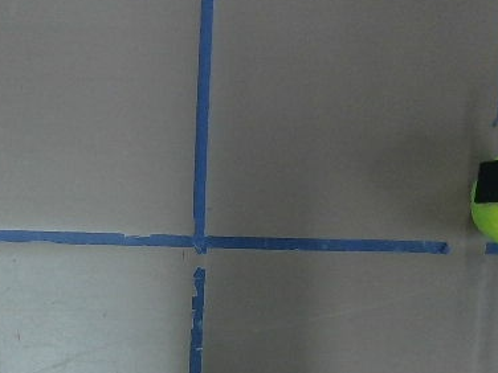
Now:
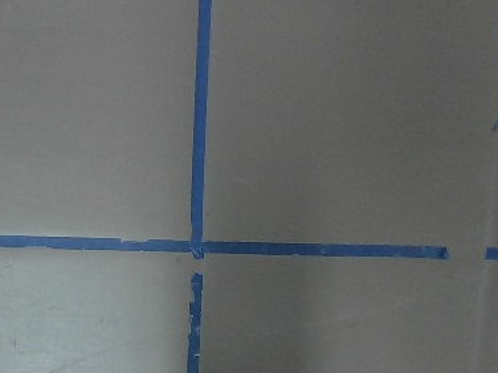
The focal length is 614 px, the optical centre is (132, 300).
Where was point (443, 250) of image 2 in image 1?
[443, 245]
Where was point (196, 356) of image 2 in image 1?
[199, 350]
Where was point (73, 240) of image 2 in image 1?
[77, 234]
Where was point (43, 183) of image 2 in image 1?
[47, 178]
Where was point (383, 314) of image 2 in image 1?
[384, 308]
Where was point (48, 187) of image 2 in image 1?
[52, 182]
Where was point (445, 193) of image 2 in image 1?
[445, 189]
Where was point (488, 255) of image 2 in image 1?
[488, 250]
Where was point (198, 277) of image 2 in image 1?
[200, 271]
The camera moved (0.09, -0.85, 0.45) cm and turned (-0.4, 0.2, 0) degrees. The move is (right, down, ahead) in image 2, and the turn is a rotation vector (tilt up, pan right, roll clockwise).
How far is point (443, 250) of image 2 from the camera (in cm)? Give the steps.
Same point in image 1: (443, 245)
Lens distortion: small
Corrected for the turn = (443, 245) rotated by (0.4, -0.2, 0) degrees = (441, 241)
Disparity in y = 241 − 250 = -9 px, too small to triangulate
Depth by eye ≈ 50.1 cm
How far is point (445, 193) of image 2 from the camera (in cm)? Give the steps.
Same point in image 1: (445, 189)
Lens distortion: small
Corrected for the turn = (445, 189) rotated by (0.4, -0.2, 0) degrees = (443, 185)
Disparity in y = 185 − 193 = -8 px, too small to triangulate
Depth by eye ≈ 49.6 cm
